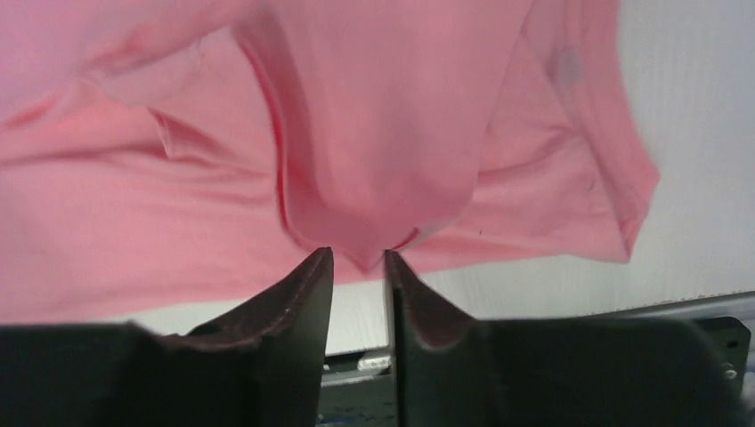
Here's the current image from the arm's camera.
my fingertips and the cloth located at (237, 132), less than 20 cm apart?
Yes
